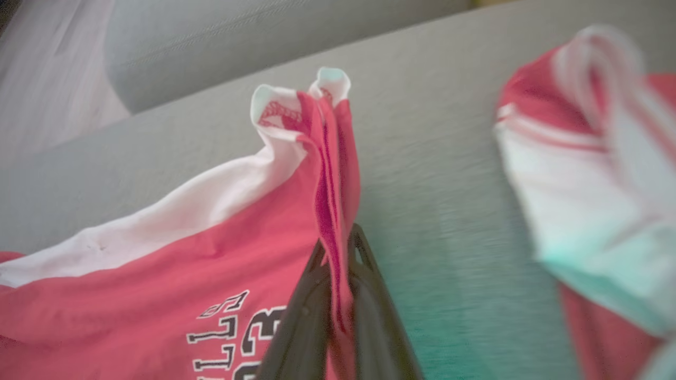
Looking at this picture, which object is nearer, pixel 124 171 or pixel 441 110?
pixel 441 110

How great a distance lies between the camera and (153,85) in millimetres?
381

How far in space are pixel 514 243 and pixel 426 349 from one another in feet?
0.216

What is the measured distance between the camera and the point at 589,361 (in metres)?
0.100

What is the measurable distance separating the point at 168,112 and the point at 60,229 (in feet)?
0.444

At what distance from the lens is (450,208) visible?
0.137 metres

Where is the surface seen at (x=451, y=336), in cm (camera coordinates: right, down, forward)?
(5.2, 5.8, 11.7)

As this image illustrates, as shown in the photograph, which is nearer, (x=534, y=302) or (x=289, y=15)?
(x=534, y=302)

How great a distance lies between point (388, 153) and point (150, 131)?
21.6 centimetres

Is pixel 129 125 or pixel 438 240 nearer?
pixel 438 240

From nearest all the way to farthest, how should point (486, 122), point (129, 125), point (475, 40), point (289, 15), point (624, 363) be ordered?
point (624, 363)
point (486, 122)
point (475, 40)
point (129, 125)
point (289, 15)

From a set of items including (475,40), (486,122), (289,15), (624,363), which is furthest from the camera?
(289,15)

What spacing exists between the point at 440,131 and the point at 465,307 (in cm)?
9.9

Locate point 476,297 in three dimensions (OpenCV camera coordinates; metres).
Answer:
(0.064, 0.040, 0.120)

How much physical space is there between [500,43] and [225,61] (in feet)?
1.112

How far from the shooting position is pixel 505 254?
0.124 metres

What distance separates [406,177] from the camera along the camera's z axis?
148mm

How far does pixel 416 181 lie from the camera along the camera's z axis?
0.146 m

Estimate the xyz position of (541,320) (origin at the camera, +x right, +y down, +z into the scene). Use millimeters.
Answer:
(90, 48, 112)

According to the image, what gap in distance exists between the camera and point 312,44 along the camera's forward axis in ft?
1.130

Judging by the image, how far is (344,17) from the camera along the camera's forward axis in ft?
1.061

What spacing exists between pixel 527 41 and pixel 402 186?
0.138 meters

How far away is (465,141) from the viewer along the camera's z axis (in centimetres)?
14.8
